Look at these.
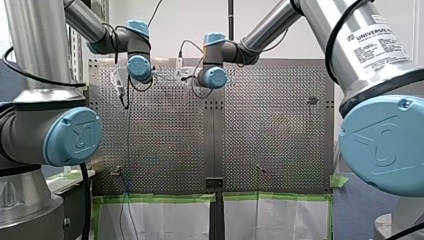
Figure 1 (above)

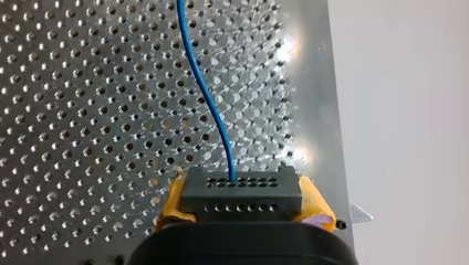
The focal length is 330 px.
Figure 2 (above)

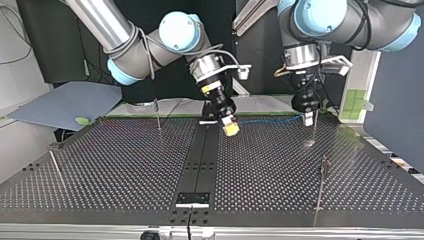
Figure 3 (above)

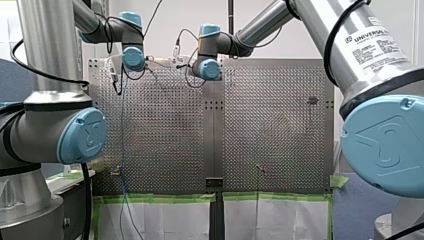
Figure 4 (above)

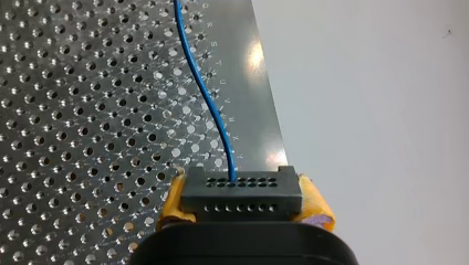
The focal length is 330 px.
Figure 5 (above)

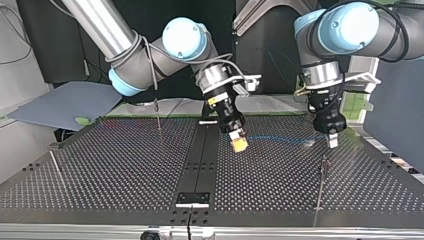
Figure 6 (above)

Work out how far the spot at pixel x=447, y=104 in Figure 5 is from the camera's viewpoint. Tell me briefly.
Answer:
Its depth is about 40.2 cm.
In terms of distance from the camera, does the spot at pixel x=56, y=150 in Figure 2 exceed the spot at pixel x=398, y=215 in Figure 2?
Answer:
nope
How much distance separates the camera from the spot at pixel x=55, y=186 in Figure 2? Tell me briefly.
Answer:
Approximately 33.8 cm.
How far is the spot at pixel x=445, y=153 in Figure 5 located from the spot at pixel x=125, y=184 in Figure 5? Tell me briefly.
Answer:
It's about 36.8 cm.
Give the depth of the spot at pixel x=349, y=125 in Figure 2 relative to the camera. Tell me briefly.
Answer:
Roughly 38.9 cm from the viewpoint.
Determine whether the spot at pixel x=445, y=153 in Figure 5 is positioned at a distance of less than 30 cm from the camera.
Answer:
nope
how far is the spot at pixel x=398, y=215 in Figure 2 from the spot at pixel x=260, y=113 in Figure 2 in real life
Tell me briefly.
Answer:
Close to 21.0 cm.
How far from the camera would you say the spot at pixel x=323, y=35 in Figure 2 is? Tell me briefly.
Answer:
It's roughly 37.1 cm from the lens.
